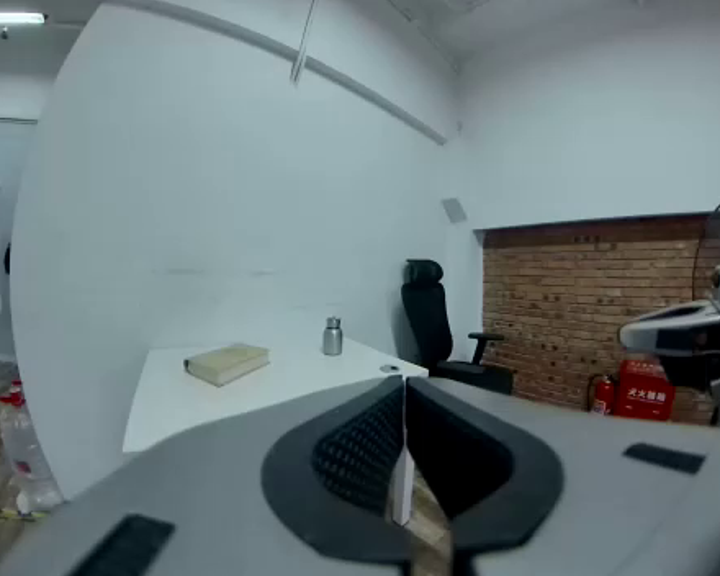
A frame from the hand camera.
What's the depth of the spot at <354, 185> in this frame?
Approximately 1.31 metres
Along the viewing direction, how far away is the spot at <390, 79>?
Approximately 1.29 metres
Which one is farther, camera-wise: the spot at <328, 352> or the spot at <282, 391>?
The spot at <328, 352>
Range to the spot at <483, 216>?
Approximately 1.71 metres
How far back from the spot at <576, 341> is the spot at <478, 257> along the optical axis?
Approximately 0.55 metres
How far does the spot at <576, 341> sit from the spot at <282, 391>?
Approximately 1.86 metres
